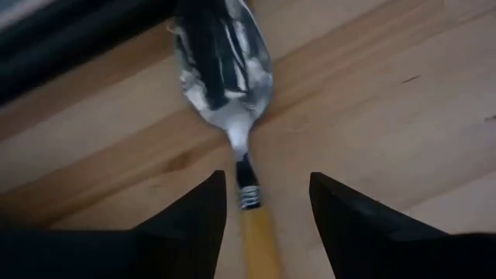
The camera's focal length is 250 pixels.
Query: Which horizontal side of the spoon located at (232, 92) does the robot's hand occupy in the photo?
Result: right
Query: With respect to the orange handle located at (260, 240), does the spoon located at (232, 92) appear down or up in the frame?
Result: up
